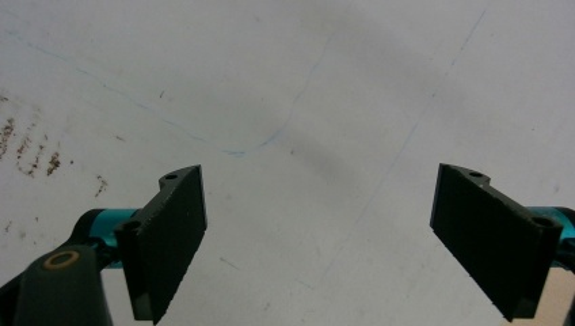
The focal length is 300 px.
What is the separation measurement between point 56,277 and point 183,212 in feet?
0.123

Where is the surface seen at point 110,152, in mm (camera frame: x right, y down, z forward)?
(-113, -6, 189)

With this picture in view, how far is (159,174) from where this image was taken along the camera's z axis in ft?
0.623

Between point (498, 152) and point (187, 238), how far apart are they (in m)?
0.191

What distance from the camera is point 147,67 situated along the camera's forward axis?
18.2 cm

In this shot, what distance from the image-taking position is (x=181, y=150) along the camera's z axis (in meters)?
0.188

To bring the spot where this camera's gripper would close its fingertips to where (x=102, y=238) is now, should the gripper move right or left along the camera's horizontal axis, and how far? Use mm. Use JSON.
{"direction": "left", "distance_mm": 57}

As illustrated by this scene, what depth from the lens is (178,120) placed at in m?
0.186

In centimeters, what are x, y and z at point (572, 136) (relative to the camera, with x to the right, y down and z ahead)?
(17.8, -1.6, 18.3)

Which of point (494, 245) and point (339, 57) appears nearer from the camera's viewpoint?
point (494, 245)

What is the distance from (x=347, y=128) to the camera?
0.185 meters

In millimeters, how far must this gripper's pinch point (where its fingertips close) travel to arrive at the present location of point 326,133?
79

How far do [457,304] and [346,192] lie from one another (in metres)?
0.109

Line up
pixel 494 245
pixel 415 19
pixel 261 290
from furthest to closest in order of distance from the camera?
pixel 261 290 → pixel 415 19 → pixel 494 245

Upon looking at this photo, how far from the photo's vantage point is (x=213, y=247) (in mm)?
195

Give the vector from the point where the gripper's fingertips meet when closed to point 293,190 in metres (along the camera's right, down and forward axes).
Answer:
(-0.005, 0.012, 0.078)

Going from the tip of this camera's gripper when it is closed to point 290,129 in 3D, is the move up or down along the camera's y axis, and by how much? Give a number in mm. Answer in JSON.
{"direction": "up", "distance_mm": 27}

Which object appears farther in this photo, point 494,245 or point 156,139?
point 156,139

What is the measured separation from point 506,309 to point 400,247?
4.93 inches

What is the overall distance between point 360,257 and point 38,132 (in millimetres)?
223

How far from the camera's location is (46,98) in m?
0.185

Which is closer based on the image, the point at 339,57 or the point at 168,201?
the point at 168,201

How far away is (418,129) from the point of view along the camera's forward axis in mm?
184

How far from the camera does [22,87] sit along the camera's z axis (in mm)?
184

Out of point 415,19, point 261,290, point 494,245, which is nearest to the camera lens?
point 494,245

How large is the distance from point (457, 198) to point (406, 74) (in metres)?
0.114

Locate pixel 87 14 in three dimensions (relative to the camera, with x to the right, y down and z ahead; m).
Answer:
(-0.122, -0.091, 0.179)
